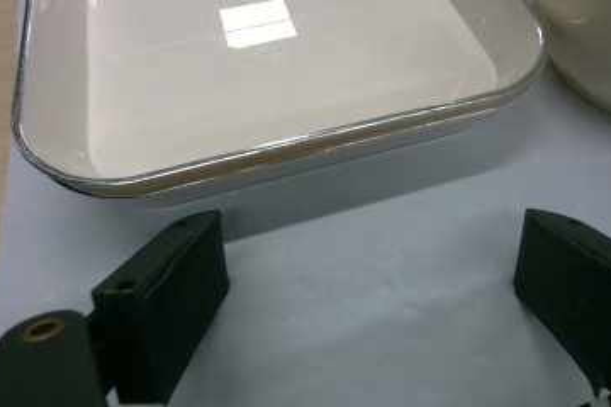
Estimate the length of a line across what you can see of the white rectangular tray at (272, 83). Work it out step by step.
Physical size ≈ 13.9 cm
Edge pixels: (16, 98), (511, 98)
Apparent size = 511 - 16 = 495 px
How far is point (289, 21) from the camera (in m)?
0.160
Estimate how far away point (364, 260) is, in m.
0.118
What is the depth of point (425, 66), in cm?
15.1
